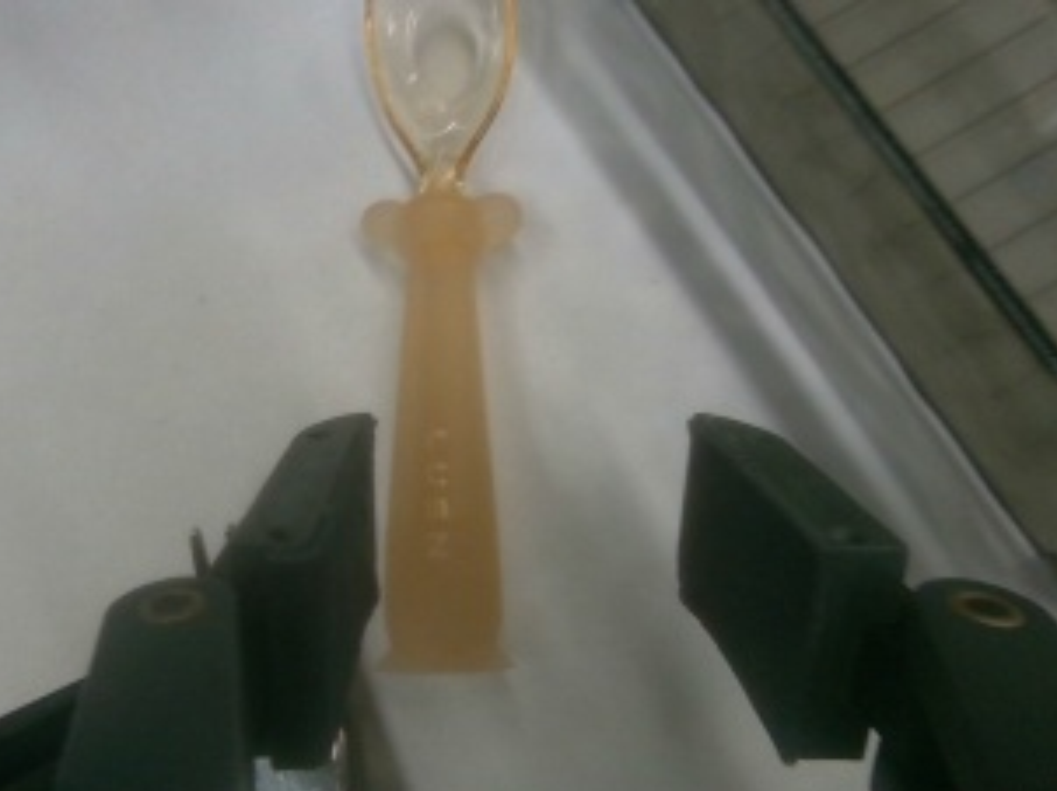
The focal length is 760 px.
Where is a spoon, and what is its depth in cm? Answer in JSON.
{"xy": [439, 43], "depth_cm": 14.7}
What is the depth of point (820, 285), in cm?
13.3
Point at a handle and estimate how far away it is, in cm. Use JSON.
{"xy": [442, 579], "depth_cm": 11.3}
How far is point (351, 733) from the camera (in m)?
0.124
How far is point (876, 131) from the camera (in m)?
0.104
